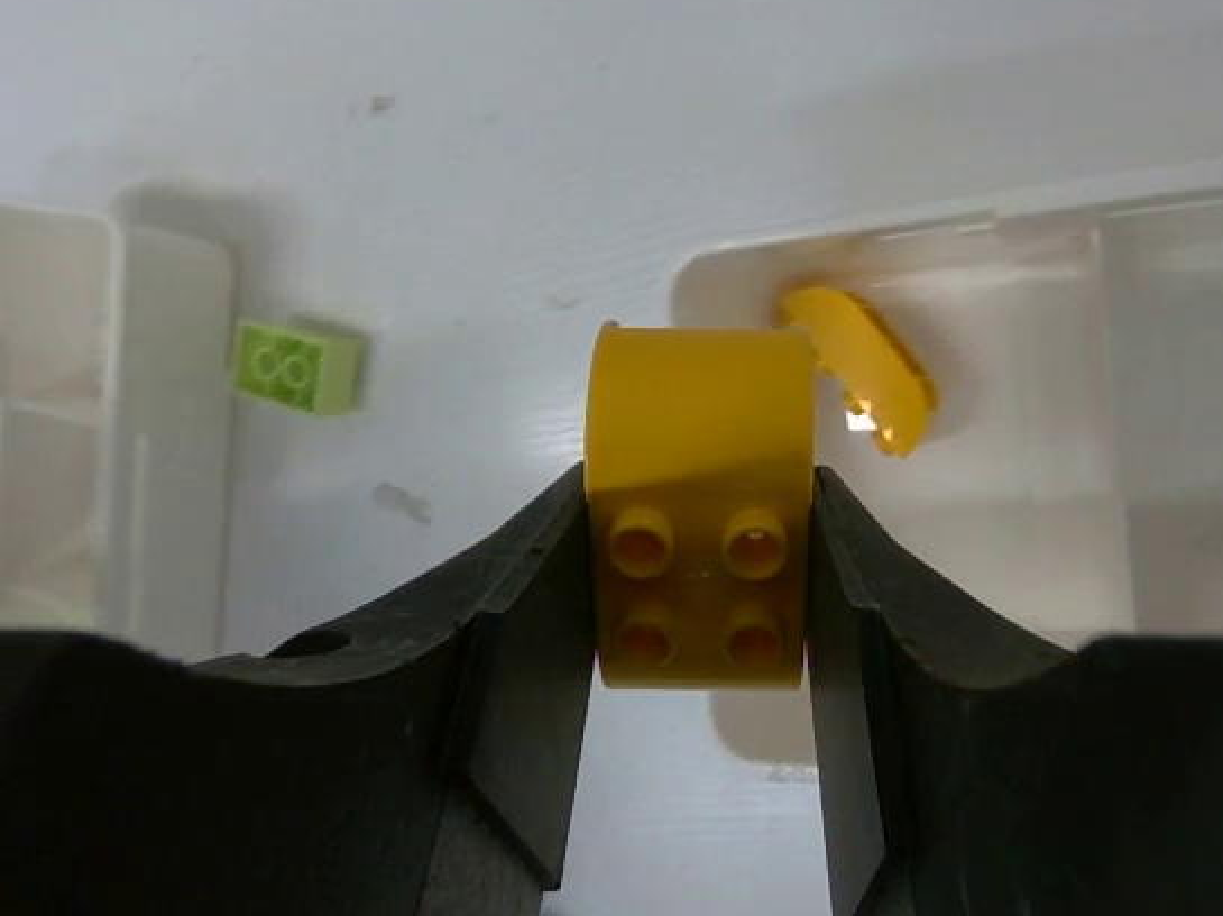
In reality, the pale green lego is 33 millimetres wide.
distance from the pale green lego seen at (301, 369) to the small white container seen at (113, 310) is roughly 72 millimetres
